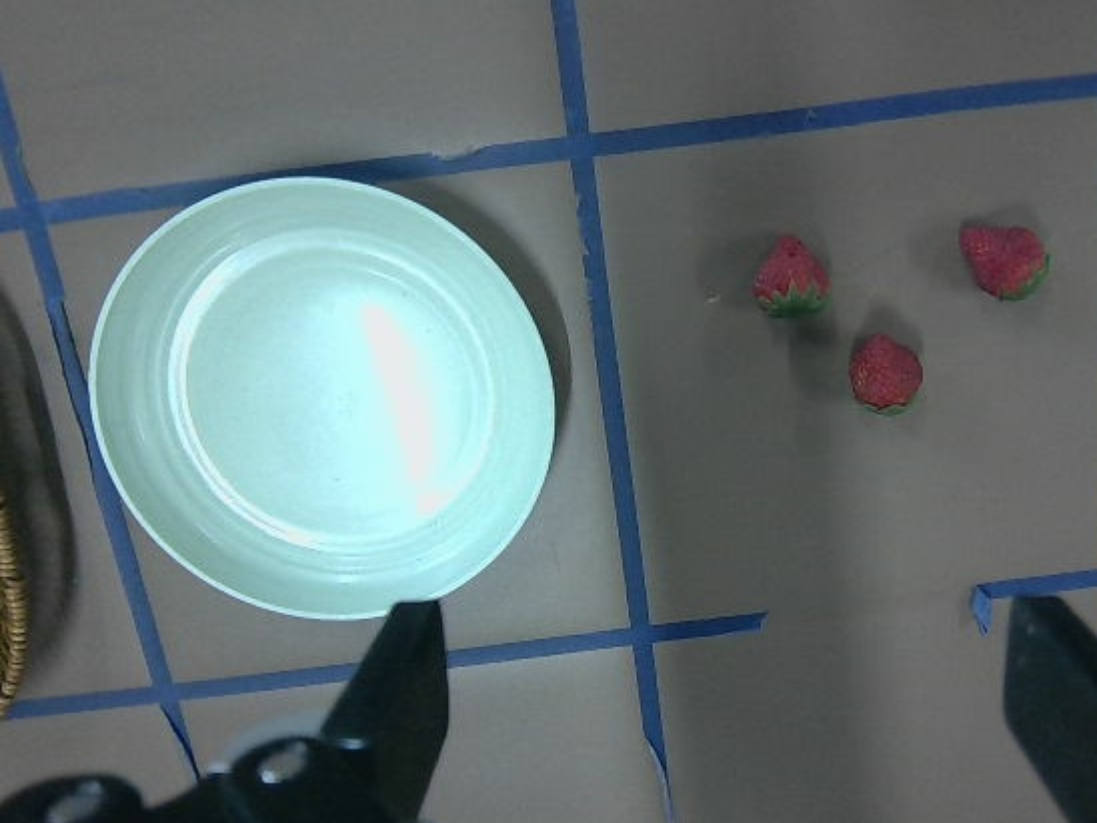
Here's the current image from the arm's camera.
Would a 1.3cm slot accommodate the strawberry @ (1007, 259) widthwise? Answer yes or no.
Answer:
no
